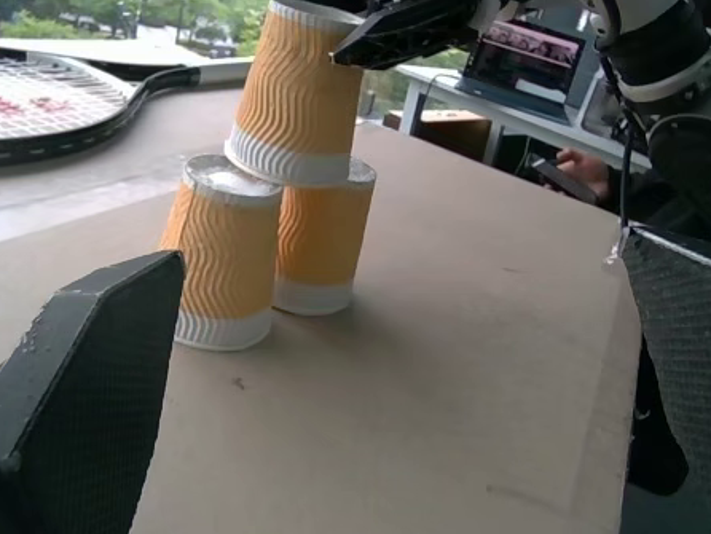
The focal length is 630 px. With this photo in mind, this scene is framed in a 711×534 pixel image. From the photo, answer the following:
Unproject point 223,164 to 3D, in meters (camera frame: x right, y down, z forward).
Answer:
(-0.070, -0.055, 0.333)

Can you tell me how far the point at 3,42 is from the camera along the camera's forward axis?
0.70 m

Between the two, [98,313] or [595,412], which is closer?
[98,313]

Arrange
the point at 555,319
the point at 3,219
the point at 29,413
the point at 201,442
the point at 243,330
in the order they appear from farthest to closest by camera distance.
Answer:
the point at 555,319 → the point at 3,219 → the point at 243,330 → the point at 201,442 → the point at 29,413

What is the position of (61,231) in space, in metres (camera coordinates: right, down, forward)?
(-0.184, -0.022, 0.390)

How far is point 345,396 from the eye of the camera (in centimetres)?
32.3

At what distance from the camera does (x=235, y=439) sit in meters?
0.28

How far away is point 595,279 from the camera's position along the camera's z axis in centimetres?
55.2

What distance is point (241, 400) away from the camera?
0.981ft

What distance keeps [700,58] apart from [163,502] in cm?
38.8

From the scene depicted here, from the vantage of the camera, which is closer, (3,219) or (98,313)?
(98,313)

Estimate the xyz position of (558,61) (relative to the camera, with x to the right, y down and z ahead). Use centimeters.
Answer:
(50.6, -51.2, 153.8)

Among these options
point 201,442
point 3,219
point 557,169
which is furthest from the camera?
point 557,169

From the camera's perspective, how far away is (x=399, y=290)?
445mm

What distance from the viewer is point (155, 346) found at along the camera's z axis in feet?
0.29

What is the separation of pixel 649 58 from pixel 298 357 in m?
0.28

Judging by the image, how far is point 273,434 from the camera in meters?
0.28

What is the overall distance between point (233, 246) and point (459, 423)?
0.483ft

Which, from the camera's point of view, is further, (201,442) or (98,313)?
(201,442)

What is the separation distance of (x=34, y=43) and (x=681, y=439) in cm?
83.6

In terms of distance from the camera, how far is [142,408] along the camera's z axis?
8.3 cm

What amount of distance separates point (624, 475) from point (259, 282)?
0.693ft

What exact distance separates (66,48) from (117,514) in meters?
0.80
